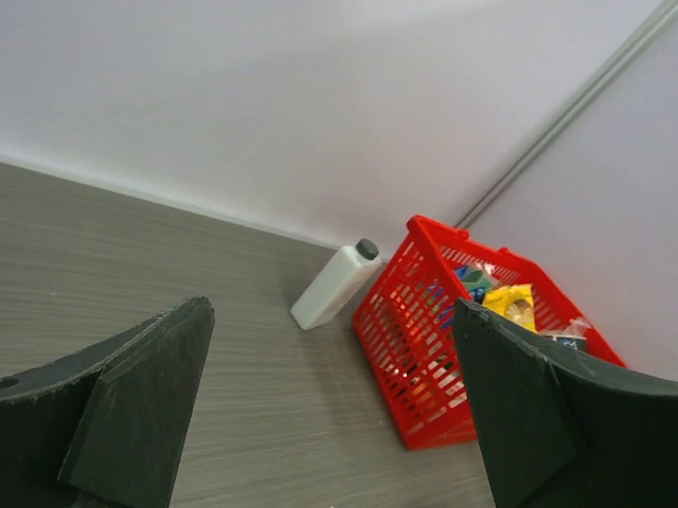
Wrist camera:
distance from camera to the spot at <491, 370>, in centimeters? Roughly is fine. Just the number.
11
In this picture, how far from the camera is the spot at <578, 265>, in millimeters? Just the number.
873
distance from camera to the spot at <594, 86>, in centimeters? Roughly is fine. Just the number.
90
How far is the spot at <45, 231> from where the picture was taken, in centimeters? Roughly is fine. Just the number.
53
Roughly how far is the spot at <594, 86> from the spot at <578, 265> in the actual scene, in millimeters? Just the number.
395
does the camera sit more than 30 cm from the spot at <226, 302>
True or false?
True
